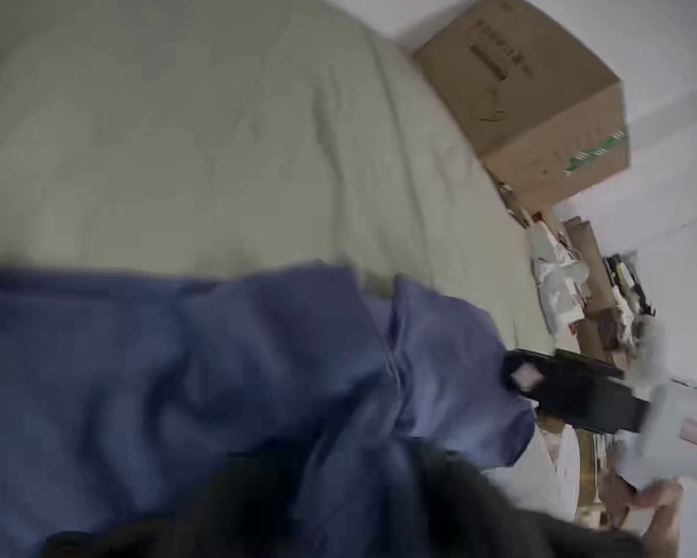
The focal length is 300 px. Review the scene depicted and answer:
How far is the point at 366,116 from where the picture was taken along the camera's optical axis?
1.111ft

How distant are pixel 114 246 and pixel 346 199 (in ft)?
0.570

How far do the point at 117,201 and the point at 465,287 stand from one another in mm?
327

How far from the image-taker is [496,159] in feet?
2.485

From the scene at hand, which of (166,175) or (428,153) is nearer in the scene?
(166,175)

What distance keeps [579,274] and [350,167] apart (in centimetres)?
81.9

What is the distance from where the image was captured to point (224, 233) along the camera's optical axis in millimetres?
158

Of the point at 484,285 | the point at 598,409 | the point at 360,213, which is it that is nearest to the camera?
the point at 598,409

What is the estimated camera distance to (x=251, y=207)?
177 millimetres

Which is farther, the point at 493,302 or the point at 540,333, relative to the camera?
the point at 540,333

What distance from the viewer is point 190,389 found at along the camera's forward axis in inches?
4.12

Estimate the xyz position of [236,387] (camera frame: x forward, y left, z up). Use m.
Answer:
(0.112, 0.046, -0.044)

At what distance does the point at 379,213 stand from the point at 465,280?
14.4 cm

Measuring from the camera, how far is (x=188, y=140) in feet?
0.540

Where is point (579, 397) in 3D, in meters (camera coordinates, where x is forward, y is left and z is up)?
(0.156, -0.161, -0.076)

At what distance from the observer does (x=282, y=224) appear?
0.188m

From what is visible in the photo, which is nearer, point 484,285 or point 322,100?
point 322,100

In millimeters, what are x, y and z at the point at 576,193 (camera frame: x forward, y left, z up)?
(920, -871, 361)

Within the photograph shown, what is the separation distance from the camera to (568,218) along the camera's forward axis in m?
1.470

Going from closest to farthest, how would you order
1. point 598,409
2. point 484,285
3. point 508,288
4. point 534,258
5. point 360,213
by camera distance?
point 598,409
point 360,213
point 484,285
point 508,288
point 534,258

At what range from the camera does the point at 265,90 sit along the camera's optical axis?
234mm

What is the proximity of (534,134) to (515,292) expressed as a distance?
50.1 cm

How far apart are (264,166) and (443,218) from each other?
23.9 centimetres
